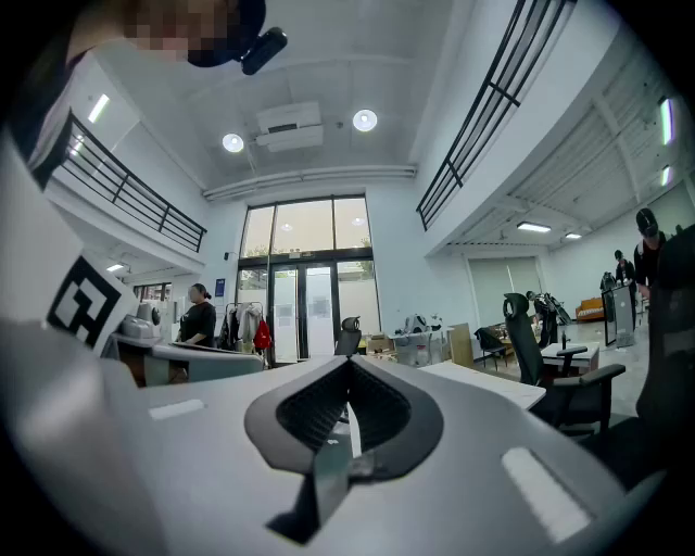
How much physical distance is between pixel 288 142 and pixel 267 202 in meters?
1.843

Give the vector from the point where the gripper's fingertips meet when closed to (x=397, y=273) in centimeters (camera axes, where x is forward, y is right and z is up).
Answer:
(330.7, 104.2, 10.3)

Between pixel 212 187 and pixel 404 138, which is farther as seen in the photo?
pixel 212 187

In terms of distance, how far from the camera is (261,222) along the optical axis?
4.183m

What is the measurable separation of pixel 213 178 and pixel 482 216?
667.8cm

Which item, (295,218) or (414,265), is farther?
(295,218)

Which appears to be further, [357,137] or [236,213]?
[236,213]

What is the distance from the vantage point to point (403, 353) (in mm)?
2585

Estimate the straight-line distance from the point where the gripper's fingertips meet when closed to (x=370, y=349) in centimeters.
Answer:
295.7

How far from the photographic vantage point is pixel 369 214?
3845 millimetres

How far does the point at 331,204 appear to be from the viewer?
4229mm

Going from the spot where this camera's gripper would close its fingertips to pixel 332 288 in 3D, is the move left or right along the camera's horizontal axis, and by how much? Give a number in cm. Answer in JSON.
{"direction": "left", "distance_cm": 36.8}

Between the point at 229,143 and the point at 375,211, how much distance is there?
12.825ft

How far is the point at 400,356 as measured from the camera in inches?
101.44

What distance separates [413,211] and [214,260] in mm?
5247

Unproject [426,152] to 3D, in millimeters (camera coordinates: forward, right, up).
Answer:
(3001, 1738, 2789)

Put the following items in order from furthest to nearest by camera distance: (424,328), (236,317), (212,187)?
(212,187)
(236,317)
(424,328)

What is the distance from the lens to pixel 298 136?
2926 millimetres

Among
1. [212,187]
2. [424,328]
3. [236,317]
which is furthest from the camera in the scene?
[212,187]

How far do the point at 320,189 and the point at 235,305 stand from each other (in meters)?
3.592

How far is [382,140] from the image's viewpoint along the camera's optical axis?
3.381 meters

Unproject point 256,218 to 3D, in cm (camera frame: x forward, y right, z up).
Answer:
(423.4, -268.0, 164.0)

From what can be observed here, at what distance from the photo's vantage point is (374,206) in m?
3.878

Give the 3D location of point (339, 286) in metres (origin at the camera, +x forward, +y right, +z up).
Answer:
(3.719, -0.232, -0.245)

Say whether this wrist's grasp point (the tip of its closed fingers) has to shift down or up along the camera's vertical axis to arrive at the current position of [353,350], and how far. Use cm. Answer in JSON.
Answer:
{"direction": "down", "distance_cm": 64.2}

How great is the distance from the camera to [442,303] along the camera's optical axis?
3.144m

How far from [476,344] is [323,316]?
3.375 m
